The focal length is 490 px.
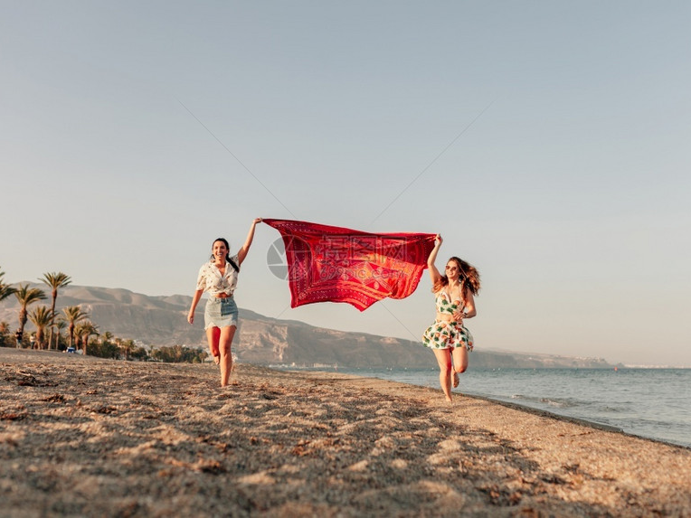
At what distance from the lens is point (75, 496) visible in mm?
2403

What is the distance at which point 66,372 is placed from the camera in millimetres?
8998

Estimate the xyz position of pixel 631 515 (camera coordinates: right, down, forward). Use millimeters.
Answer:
(1756, 1577, 3035)

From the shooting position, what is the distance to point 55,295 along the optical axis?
48744mm

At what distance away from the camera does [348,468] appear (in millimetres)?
3577

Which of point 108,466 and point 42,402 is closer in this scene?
point 108,466

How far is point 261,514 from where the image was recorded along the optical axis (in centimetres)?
249

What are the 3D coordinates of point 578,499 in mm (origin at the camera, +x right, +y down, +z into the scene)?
(1564, 1618, 3316)

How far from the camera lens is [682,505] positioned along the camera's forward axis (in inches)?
127

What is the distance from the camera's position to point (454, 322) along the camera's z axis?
8.56m

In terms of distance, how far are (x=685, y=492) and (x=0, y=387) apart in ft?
24.2

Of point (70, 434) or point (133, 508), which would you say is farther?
point (70, 434)

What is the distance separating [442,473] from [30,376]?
22.4 feet

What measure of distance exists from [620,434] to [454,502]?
4.72 metres

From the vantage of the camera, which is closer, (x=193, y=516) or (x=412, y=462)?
(x=193, y=516)

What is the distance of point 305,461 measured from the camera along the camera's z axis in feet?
12.0

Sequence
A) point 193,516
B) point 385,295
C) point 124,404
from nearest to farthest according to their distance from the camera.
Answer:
point 193,516 → point 124,404 → point 385,295

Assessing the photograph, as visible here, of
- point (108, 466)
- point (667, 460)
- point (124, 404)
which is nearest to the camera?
point (108, 466)

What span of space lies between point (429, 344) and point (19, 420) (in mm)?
6180

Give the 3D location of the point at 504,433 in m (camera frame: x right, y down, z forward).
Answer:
(1.88, 2.07, 5.84)

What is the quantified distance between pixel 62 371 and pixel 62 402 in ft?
15.2

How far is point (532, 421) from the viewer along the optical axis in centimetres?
693

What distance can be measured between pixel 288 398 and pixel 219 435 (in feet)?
11.2
